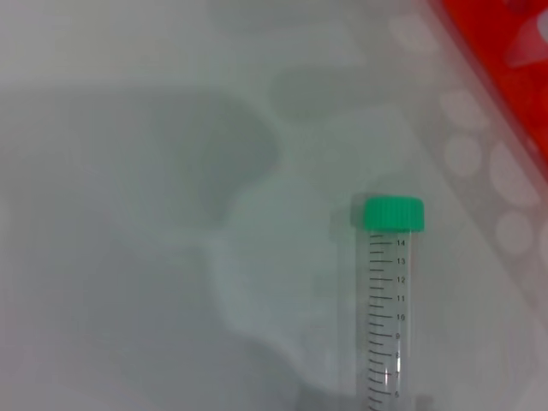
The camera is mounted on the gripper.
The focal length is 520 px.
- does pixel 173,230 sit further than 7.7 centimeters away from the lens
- Yes
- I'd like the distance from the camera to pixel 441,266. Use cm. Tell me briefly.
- It's about 21.0 centimeters away.
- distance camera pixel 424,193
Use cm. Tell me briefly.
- Roughly 21.2 centimeters from the viewpoint.
